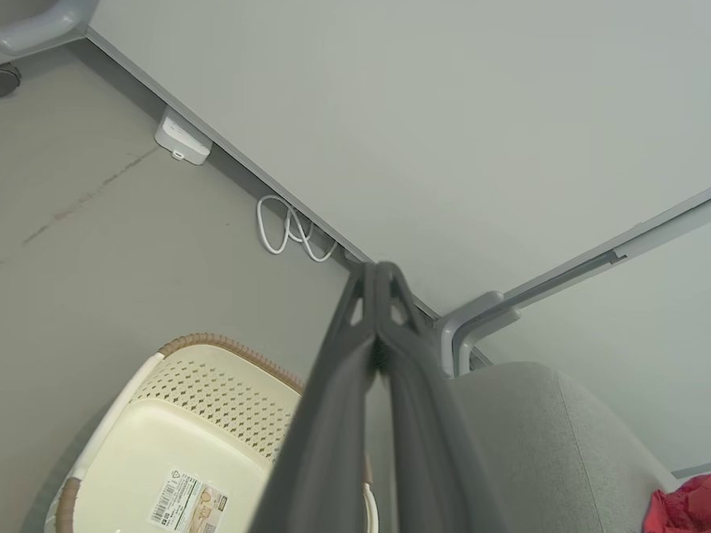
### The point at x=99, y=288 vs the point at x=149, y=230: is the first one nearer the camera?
Yes.

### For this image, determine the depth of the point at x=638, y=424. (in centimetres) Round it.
117

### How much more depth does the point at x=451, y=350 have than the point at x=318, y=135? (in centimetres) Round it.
30

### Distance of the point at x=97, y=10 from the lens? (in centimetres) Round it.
62

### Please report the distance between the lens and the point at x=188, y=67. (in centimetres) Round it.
66

